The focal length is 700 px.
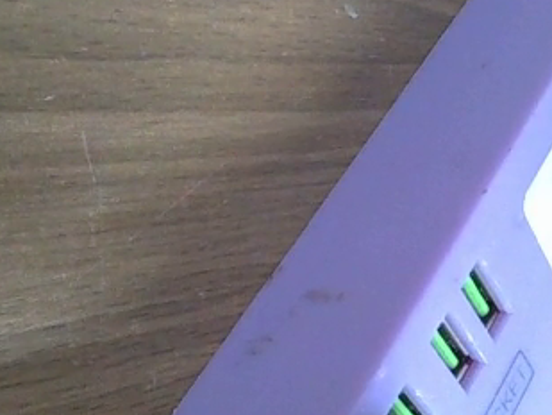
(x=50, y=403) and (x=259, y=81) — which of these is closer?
(x=50, y=403)

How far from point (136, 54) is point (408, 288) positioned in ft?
0.16

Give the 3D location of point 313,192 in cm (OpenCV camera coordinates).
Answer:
(0.6, -0.2, 12.1)

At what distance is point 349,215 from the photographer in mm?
113

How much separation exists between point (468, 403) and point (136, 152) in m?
0.06

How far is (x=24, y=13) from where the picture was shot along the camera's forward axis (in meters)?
0.09

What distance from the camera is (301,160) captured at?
0.391ft

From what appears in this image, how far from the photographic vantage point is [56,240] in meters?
0.09

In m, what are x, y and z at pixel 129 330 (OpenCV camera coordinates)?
(-0.021, 0.018, 0.099)

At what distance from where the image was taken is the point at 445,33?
0.459 feet

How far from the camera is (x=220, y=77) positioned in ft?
0.35

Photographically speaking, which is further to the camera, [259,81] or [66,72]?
[259,81]

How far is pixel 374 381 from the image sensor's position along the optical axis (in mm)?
88

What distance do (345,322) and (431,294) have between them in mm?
12

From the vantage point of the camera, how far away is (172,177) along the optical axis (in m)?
0.10

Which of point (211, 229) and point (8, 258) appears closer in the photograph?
point (8, 258)

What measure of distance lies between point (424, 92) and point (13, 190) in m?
0.07

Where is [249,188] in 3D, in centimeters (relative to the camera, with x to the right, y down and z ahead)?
(-0.4, -0.3, 11.2)

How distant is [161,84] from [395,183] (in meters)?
0.04

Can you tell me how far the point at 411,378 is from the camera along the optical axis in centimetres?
9.2
